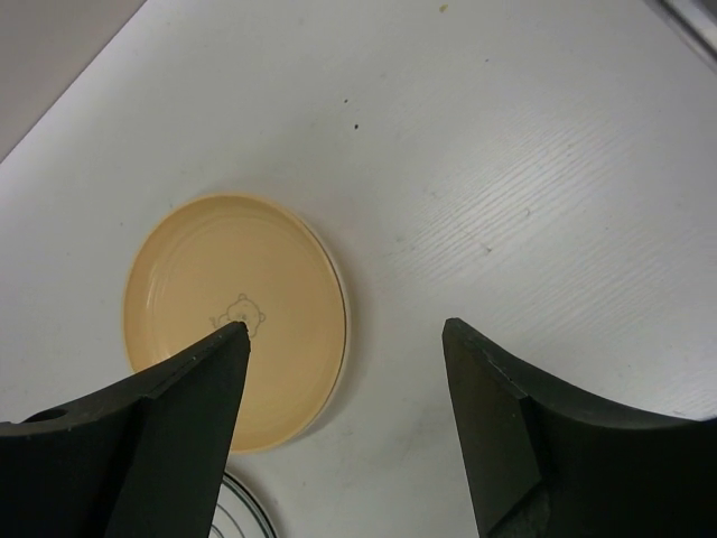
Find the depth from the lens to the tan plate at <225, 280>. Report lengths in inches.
The camera is 14.7 inches from the tan plate at <225, 280>.

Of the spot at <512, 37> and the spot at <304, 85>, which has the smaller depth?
The spot at <512, 37> is in front.

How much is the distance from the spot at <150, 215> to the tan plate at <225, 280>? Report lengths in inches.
Roughly 4.3 inches.

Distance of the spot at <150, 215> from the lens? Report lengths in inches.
The camera is 16.2 inches from the spot at <150, 215>.

